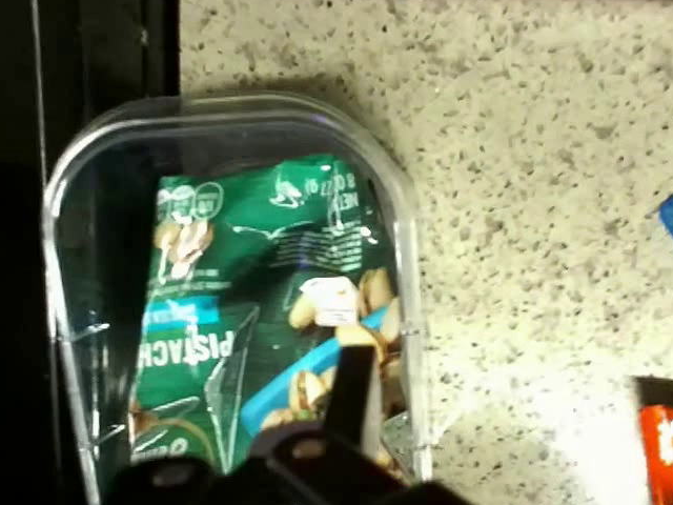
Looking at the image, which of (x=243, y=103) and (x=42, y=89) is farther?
(x=42, y=89)

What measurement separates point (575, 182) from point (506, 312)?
0.204 feet

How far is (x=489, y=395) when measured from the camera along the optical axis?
33.2 cm

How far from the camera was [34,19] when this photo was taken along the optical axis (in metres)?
0.296

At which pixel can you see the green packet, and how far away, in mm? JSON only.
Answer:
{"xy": [244, 225], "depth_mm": 291}

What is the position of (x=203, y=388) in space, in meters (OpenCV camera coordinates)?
(-0.046, 0.048, 0.278)

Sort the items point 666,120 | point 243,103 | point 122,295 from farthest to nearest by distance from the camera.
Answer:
point 122,295 → point 666,120 → point 243,103

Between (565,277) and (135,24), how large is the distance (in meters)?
0.199

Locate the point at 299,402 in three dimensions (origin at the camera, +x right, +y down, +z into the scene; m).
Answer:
(-0.013, 0.053, 0.273)

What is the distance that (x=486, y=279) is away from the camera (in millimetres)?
323

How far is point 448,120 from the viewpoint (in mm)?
315

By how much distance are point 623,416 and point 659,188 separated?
3.89 inches

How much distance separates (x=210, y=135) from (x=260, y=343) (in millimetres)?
75

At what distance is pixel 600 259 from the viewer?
1.008 feet

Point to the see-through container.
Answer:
(410, 235)

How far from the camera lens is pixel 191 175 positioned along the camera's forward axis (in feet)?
1.002

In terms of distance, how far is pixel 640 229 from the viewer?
0.987 ft

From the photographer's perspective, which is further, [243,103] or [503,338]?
[503,338]

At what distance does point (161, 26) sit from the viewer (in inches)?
13.32
